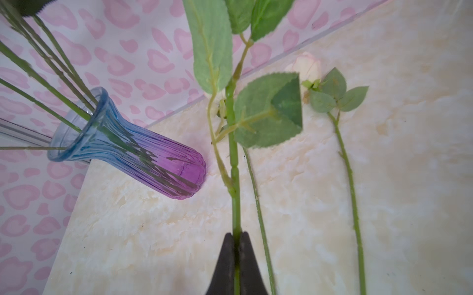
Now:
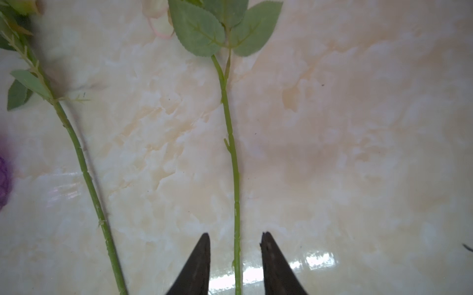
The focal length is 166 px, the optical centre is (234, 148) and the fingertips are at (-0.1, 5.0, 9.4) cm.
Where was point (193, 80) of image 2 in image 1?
[315, 124]
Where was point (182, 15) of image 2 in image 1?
[313, 96]
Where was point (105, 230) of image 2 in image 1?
[257, 205]
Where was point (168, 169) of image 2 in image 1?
[299, 170]
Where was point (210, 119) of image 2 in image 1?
[327, 142]
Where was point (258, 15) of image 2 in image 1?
[353, 93]
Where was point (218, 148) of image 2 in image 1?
[333, 158]
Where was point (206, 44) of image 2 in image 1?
[324, 107]
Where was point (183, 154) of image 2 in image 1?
[309, 162]
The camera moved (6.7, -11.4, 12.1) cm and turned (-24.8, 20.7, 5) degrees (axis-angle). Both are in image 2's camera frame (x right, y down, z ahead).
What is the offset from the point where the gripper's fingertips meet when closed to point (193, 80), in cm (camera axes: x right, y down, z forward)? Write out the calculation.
In image 1: (315, 124)
Lens distortion: small
With the camera's turn undone = (315, 124) rotated by (24.8, -20.7, -5) degrees = (251, 42)
Disparity in x = 251 - 193 = 58 px
Pixels from centre = 251 - 234 = 17 px
Depth = (focal length * move right - pixels from centre * move ahead) / disparity = (166 * 6.7 - 17 * 12.1) / 58 = (1112.2 - 205.7) / 58 = 906.5 / 58 = 15.6 cm
Right of the camera ~ -3.9 cm
Down from the camera ~ -6.0 cm
From the fingertips = (right, down, depth) - fingertips = (-3.9, -6.0, 15.6) - (-0.1, 5.0, 9.4) = (-3.8, -11.0, 6.2) cm
If I closed now, would that point be between the fingertips? no
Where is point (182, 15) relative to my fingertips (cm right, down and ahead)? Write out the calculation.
In image 1: (313, 96)
Lens distortion: small
With the camera's turn undone = (313, 96) rotated by (24.8, -20.7, -5) degrees = (250, 4)
Disparity in x = 250 - 182 = 68 px
Pixels from centre = 250 - 234 = 16 px
Depth = (focal length * move right - pixels from centre * move ahead) / disparity = (166 * 6.7 - 16 * 12.1) / 68 = (1112.2 - 193.6) / 68 = 918.6 / 68 = 13.5 cm
Right of the camera ~ -4.3 cm
Down from the camera ~ -10.2 cm
From the fingertips = (right, down, depth) - fingertips = (-4.3, -10.2, 13.5) - (-0.1, 5.0, 9.4) = (-4.2, -15.2, 4.1) cm
If I closed now, would that point be between the fingertips? no
